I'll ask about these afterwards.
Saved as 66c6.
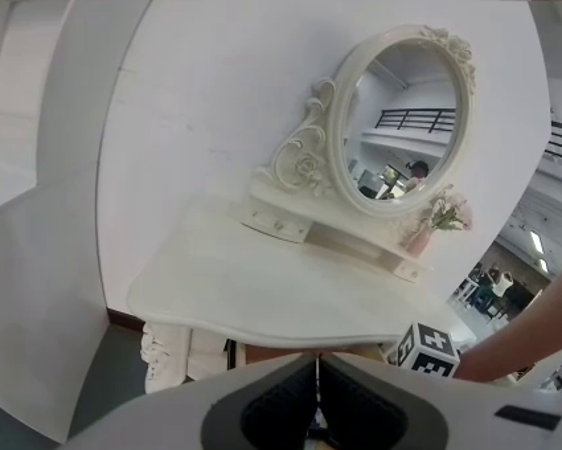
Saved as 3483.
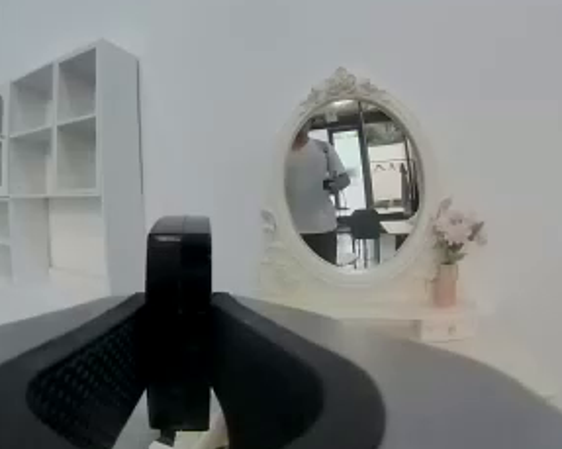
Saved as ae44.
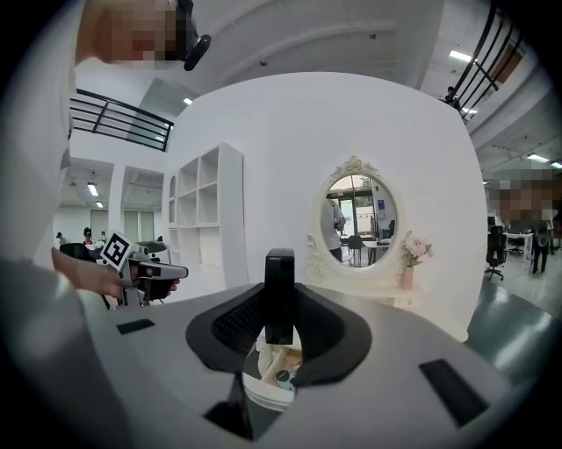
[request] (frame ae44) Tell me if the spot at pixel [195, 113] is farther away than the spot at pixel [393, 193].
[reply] yep
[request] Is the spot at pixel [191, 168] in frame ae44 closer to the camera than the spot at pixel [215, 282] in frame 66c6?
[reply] nope
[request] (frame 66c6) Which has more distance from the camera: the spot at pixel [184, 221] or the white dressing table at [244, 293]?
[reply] the spot at pixel [184, 221]
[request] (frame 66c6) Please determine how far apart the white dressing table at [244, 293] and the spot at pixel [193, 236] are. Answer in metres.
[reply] 0.165 m
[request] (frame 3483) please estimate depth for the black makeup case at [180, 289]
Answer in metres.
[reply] 0.096 m
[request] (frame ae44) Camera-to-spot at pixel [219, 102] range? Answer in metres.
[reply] 1.324 m
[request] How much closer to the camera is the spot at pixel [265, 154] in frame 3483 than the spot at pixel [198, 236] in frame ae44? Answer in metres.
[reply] 0.311 m
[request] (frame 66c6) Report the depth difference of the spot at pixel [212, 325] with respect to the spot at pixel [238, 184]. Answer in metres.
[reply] -0.362 m
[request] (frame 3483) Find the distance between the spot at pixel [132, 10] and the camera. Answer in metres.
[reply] 1.061 m
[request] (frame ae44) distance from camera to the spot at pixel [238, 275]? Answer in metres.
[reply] 0.967 m
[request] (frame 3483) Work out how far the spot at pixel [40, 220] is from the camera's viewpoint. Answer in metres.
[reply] 1.280 m
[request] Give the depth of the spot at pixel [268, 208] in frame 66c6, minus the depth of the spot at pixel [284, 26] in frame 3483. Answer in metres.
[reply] -0.493 m
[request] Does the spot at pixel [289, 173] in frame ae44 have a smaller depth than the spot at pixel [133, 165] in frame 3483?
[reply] yep
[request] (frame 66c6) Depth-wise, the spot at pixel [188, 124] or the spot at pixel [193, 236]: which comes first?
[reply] the spot at pixel [193, 236]
